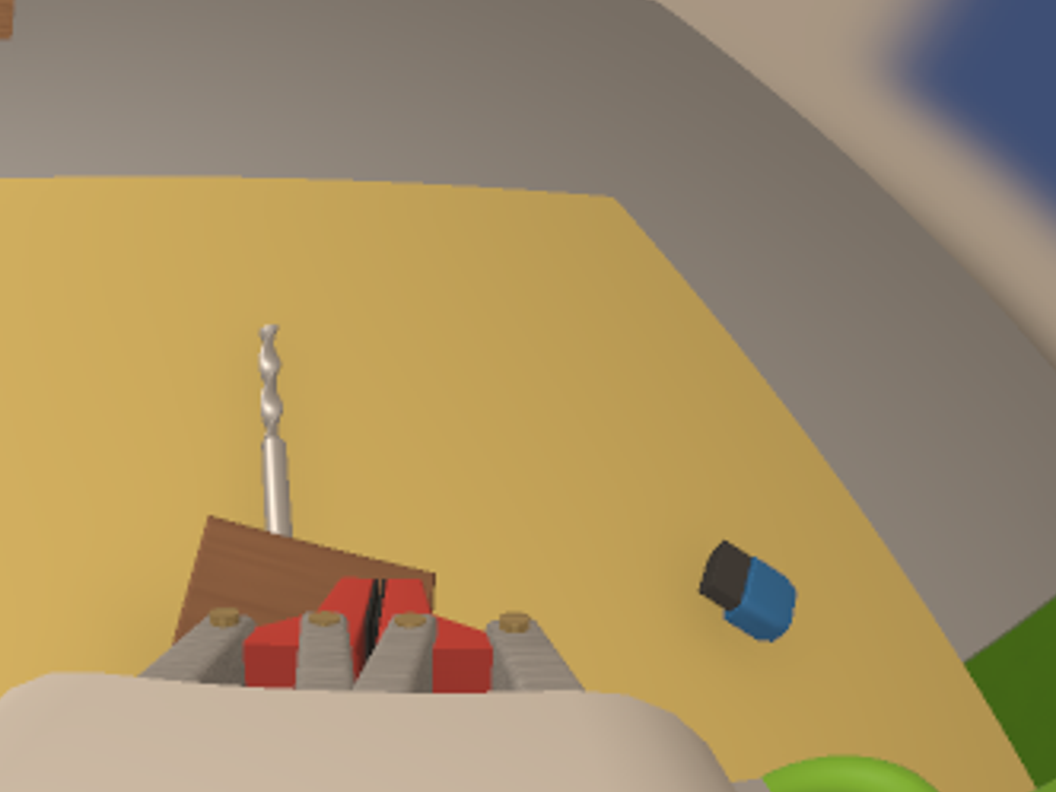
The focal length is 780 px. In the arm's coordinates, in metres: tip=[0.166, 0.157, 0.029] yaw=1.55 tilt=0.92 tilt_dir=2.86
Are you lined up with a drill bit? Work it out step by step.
Drill bit: pixel (271, 446)
Where the gripper would land, going straight down: (357, 667)
Offset right in the picture: about -0.022 m
Offset up in the picture: about 0.089 m
Picture right, in the arm's axes = (cos(yaw), sin(yaw)) = (cos(1.55), sin(1.55)) = (0.021, 1.000)
Picture up, in the arm's axes = (-sin(yaw), cos(yaw)) = (-1.000, 0.021)
Move = offset right * picture right + offset up * picture up = -0.022 * (0.021, 1.000) + 0.089 * (-1.000, 0.021) = (-0.089, -0.020) m
Target = tip + move = (0.166, 0.157) + (-0.089, -0.020) = (0.077, 0.137) m
Distance to move = sqrt((-0.089)^2 + (-0.020)^2) = 0.091 m
Lined up (within 0.02 m)? 0.091 >= 0.02, so no
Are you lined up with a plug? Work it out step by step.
Plug: pixel (749, 593)
Where the gripper would land, going straight down: (357, 667)
Offset right in the picture: about 0.144 m
Offset up in the picture: about 0.060 m
Picture right, in the arm's axes = (cos(yaw), sin(yaw)) = (cos(1.55), sin(1.55)) = (0.021, 1.000)
Picture up, in the arm's axes = (-sin(yaw), cos(yaw)) = (-1.000, 0.021)
Move = offset right * picture right + offset up * picture up = 0.144 * (0.021, 1.000) + 0.060 * (-1.000, 0.021) = (-0.057, 0.145) m
Target = tip + move = (0.166, 0.157) + (-0.057, 0.145) = (0.109, 0.302) m
Distance to move = sqrt((-0.057)^2 + 0.145^2) = 0.156 m
Lined up (within 0.02 m)? 0.156 >= 0.02, so no
